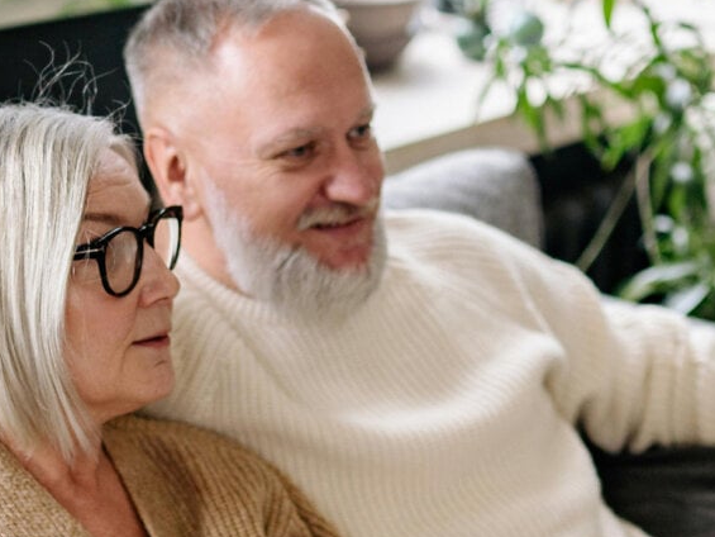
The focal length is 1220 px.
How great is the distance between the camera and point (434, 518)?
4.37 ft

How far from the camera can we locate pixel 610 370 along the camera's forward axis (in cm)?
161

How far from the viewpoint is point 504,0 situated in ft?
9.22

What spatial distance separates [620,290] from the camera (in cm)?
253

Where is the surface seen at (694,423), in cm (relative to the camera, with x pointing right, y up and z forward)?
(46, -21, 164)

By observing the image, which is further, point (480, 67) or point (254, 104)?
point (480, 67)

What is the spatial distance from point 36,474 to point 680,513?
0.88 meters

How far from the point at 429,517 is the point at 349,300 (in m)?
0.25

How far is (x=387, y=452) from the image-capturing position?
1308 millimetres

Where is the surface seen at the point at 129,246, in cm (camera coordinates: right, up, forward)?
(-20, 2, 107)

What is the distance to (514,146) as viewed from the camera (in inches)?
90.2

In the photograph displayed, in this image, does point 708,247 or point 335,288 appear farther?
point 708,247

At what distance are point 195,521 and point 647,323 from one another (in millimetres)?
759

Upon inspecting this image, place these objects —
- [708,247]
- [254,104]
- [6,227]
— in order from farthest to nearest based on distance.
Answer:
1. [708,247]
2. [254,104]
3. [6,227]

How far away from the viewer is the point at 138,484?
1147 millimetres

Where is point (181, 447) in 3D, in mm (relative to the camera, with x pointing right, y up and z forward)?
(-172, -175, 1191)

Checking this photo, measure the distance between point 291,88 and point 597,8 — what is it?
1.96 m

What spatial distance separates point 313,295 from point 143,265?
27cm

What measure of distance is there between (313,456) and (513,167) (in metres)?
0.73

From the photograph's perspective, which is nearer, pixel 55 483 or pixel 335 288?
pixel 55 483

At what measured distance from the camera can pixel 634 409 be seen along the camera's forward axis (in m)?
1.64

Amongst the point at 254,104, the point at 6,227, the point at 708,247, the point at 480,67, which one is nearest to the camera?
the point at 6,227

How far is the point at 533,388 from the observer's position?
1465mm
